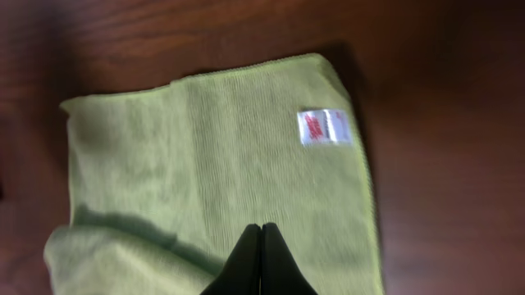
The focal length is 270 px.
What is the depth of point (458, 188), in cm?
15.5
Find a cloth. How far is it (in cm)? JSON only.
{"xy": [206, 165], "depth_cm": 22.1}
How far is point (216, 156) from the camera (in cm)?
21.6
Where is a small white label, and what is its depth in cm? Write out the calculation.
Location: (326, 126)
Endpoints: (299, 127), (350, 126)
Size in pixels = sqrt((350 - 299)**2 + (127 - 126)**2) = 51 px
Real size ~ 3.4 cm
Distance = focal length * real size / size in pixels = 270 * 3.4 / 51 = 18.0 cm
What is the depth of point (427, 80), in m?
0.156
